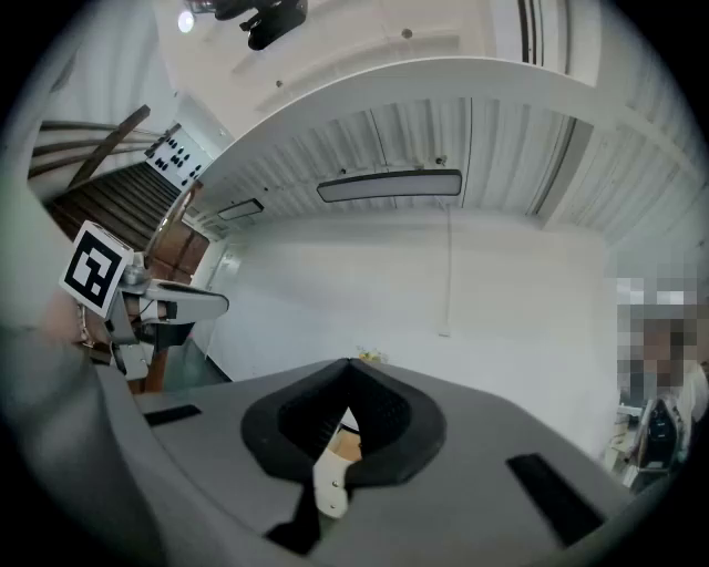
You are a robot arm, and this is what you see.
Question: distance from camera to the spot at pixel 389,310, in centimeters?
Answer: Roughly 142.6 cm.

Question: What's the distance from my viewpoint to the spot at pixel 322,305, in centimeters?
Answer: Roughly 170.0 cm.

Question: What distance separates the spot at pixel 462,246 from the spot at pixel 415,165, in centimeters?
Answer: Roughly 87.4 cm.

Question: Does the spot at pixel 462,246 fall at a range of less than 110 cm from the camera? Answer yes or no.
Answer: No.

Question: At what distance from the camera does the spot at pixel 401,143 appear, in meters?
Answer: Roughly 1.178 m.

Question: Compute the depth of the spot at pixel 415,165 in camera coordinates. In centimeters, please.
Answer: Roughly 132.8 cm.

